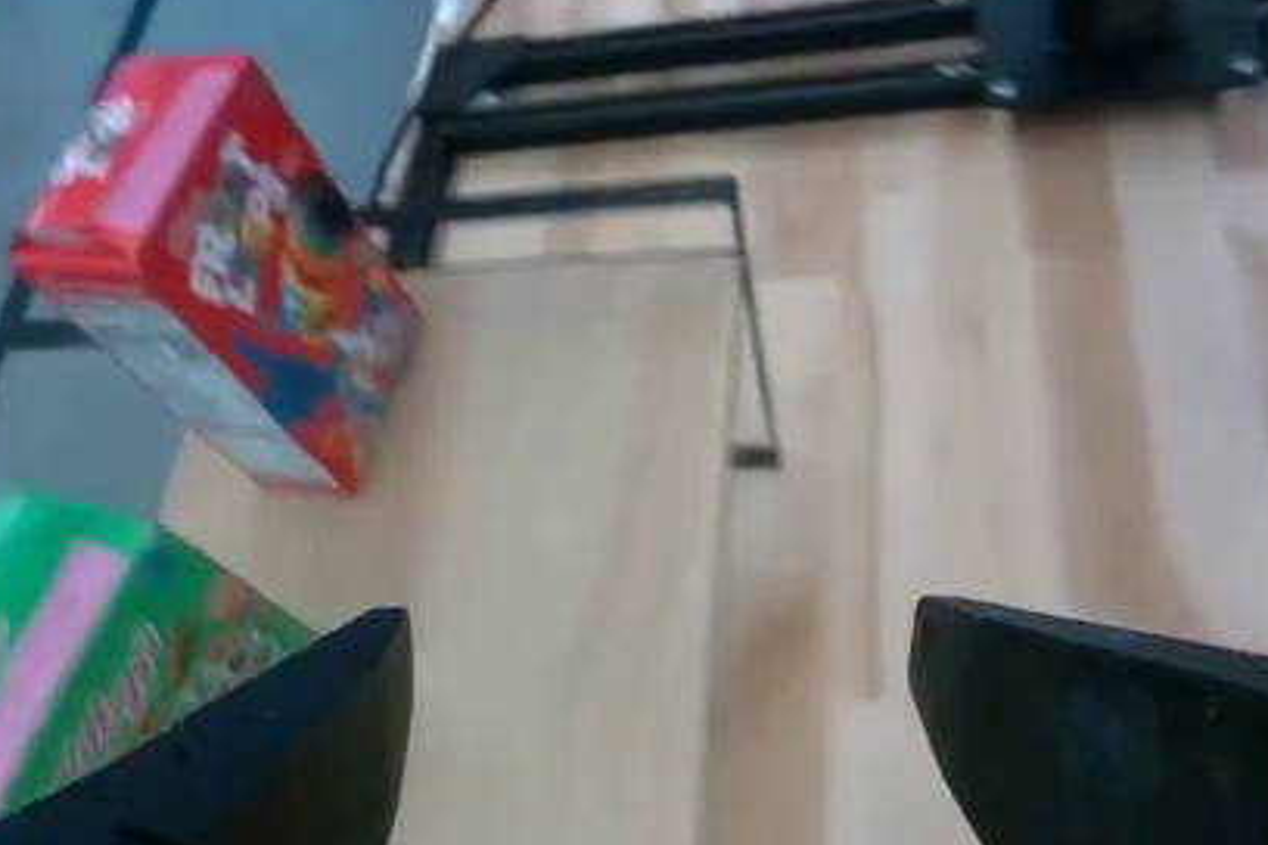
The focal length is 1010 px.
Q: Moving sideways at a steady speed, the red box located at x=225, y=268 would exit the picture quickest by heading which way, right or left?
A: Left
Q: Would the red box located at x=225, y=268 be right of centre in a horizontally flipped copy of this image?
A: Yes
